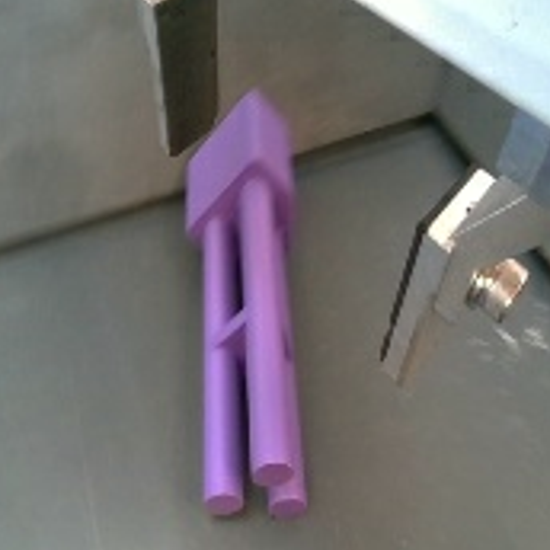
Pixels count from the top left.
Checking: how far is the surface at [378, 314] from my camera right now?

26.2cm

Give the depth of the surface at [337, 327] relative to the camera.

25.6cm

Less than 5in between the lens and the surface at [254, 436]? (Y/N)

N

